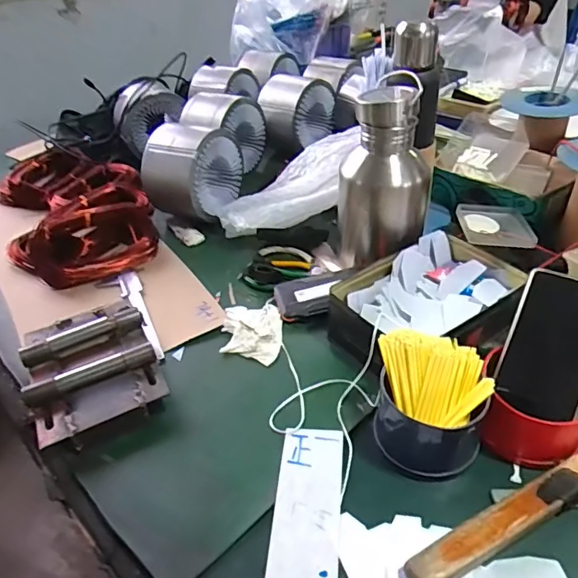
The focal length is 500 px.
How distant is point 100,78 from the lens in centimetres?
178.1

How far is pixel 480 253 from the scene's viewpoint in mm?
673

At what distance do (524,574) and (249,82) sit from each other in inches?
42.96

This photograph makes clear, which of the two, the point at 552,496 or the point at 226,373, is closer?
the point at 552,496

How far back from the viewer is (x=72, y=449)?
1.644 feet

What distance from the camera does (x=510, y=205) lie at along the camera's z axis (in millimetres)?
782

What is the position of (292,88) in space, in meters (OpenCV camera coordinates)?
(0.008, -0.433, 1.073)

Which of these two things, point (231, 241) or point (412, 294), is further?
point (231, 241)

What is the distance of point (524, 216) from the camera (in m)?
0.772

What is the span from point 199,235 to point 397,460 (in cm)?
52.0

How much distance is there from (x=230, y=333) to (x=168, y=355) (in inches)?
3.20

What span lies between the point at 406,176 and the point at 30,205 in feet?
2.636

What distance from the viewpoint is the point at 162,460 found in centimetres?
49.0

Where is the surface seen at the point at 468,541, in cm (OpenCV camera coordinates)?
(14.1, 19.8, 39.0)

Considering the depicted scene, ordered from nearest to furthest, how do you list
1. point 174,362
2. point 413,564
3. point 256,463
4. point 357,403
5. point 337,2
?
point 413,564 → point 256,463 → point 357,403 → point 174,362 → point 337,2

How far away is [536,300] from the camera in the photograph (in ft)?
1.624

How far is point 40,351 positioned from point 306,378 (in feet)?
1.011

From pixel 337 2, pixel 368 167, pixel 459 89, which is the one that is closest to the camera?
pixel 368 167

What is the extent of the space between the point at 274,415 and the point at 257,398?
0.030m

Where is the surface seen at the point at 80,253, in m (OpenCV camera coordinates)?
(-0.334, -0.057, 0.795)

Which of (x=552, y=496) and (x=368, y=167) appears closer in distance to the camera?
(x=552, y=496)

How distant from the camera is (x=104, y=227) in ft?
2.723

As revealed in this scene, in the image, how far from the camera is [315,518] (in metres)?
0.438
